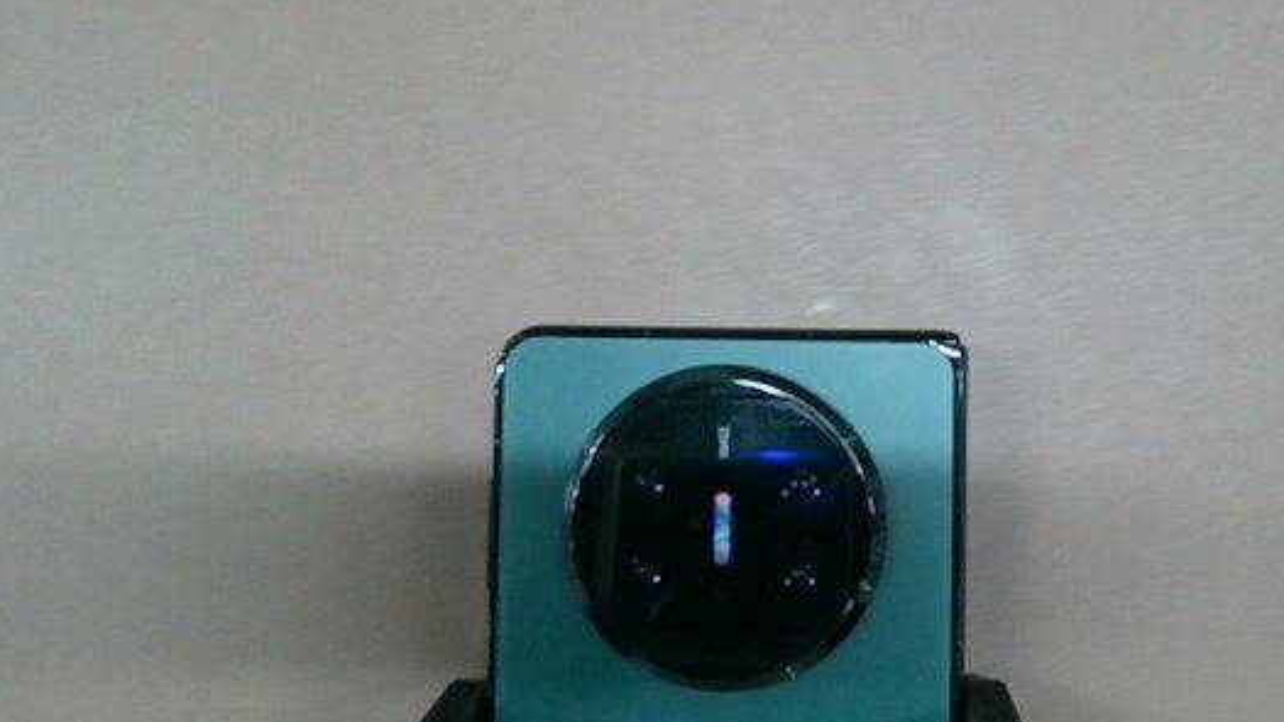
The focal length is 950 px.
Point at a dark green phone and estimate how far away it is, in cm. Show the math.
Position in the image: (722, 669)
Opposite edges: (493, 630), (960, 637)
Apparent size = sqrt((960 - 493)**2 + (637 - 630)**2) = 467 px
Real size ~ 6.7 cm
Distance from the camera = focal length * real size / apparent size = 950 * 6.7 / 467 = 13.6 cm
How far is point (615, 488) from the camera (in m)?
0.13
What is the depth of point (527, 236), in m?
0.15
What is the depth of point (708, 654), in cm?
13.1
